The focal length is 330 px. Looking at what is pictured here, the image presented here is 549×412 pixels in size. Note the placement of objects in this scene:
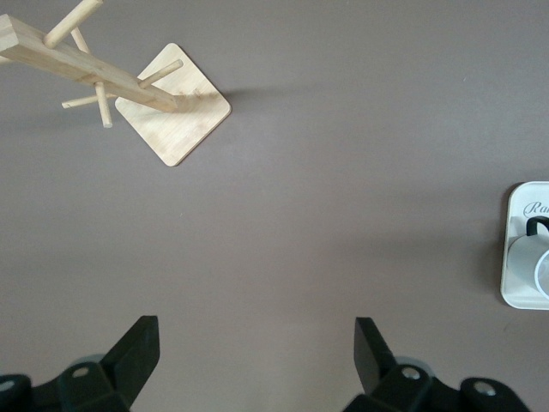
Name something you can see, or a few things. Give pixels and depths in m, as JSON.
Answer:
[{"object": "wooden mug stand", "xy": [171, 106], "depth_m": 0.575}]

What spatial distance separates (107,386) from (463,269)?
617 mm

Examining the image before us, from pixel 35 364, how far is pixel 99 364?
2.633 feet

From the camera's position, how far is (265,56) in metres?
0.57

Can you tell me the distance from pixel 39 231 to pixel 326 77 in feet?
2.08

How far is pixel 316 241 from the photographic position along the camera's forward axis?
1.990ft

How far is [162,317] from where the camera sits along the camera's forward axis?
66.1 cm

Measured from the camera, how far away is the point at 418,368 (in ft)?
0.35

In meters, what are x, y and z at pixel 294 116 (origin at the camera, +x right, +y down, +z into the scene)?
(0.031, -0.163, 0.582)

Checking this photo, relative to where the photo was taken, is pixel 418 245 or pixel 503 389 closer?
pixel 503 389

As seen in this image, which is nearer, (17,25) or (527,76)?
(17,25)

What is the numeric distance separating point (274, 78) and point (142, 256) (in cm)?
41.6

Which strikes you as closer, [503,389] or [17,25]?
[503,389]

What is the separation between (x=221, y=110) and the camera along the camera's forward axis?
0.59m

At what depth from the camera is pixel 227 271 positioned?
0.63 m

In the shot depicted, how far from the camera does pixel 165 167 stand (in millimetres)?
619

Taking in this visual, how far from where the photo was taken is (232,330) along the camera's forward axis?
648mm

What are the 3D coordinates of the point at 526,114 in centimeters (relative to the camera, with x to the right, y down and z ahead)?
(40.8, -15.6, 54.0)
